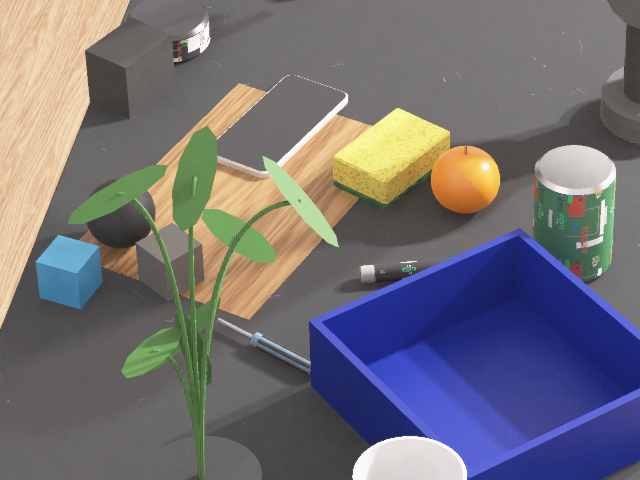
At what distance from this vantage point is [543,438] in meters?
2.236

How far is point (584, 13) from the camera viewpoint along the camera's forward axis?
285.7cm

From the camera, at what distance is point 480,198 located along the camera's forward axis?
256.4 centimetres

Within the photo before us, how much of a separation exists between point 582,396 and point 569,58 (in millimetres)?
523

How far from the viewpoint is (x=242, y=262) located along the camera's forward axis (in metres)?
2.545

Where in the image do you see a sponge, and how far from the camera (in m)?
[390,158], 2.606 m

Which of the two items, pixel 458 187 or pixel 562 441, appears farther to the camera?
pixel 458 187

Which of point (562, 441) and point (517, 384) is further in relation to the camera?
point (517, 384)

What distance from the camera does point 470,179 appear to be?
2.555 meters

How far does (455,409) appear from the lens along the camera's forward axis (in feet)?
7.792

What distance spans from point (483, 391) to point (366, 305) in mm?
129

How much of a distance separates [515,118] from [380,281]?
0.292m

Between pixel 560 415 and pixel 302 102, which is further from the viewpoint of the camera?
pixel 302 102

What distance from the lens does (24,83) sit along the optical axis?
3.844 meters

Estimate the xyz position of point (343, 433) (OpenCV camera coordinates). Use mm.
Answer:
(20, 168, 2359)

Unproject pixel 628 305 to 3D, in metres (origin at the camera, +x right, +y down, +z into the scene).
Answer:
(0.282, 0.060, 2.484)

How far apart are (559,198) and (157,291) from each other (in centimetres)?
38.2

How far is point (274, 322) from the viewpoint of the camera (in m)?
2.477
